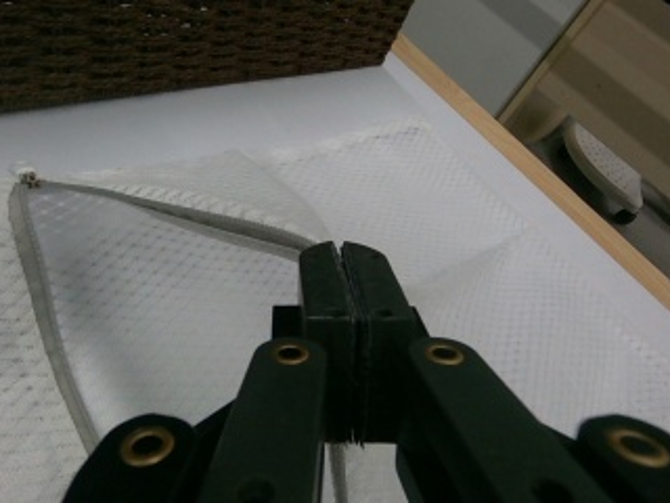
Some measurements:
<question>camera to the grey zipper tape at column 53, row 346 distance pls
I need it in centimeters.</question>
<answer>17.9</answer>
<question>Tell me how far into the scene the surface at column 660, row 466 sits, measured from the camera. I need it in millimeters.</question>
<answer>53</answer>
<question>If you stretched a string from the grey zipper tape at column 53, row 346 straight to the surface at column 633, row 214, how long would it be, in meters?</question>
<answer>1.909</answer>
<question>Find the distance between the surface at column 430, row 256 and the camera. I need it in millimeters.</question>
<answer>296</answer>
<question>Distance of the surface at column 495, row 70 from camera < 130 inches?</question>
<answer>yes</answer>
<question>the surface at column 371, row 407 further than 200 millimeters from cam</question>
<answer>no</answer>
